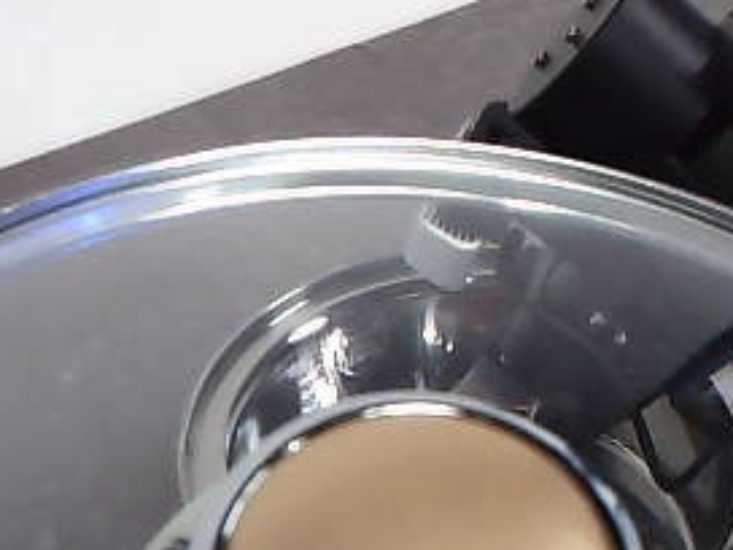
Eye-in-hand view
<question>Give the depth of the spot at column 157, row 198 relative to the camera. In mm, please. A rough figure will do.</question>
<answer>199</answer>
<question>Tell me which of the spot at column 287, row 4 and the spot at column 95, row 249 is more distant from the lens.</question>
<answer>spot at column 287, row 4</answer>
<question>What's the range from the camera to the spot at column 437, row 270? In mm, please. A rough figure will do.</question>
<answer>209</answer>
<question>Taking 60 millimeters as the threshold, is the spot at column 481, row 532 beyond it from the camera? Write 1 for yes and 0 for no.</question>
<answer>1</answer>
